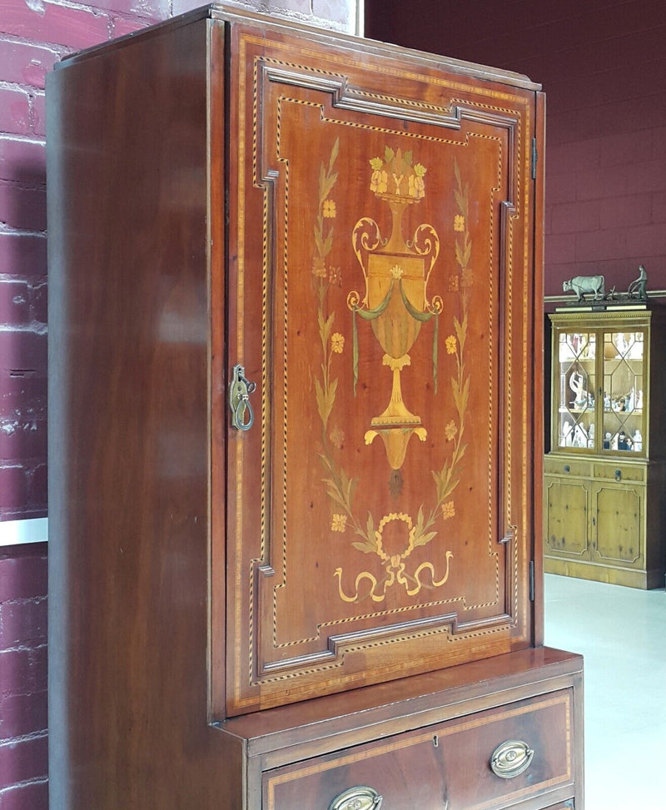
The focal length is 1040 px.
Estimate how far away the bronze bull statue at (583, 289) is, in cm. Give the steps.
Opposite edges: (562, 288), (604, 287)
Actual span ≈ 33.4 cm
Span in the image = √((604 − 562)² + (288 − 287)²) = 42 px
Depth = focal length × actual span / span in the image = 1040 × 33.4 / 42 = 827.0 cm
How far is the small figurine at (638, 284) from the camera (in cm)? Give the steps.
Opposite edges: (640, 265), (640, 300)
Actual span ≈ 27.5 cm
Span in the image = 300 − 265 = 35 px
Depth = focal length × actual span / span in the image = 1040 × 27.5 / 35 = 817.1 cm
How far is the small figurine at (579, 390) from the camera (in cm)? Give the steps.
Opposite edges: (576, 370), (579, 409)
Actual span ≈ 31.5 cm
Span in the image = √((579 − 576)² + (409 − 370)²) = 39 px
Depth = focal length × actual span / span in the image = 1040 × 31.5 / 39 = 840.0 cm
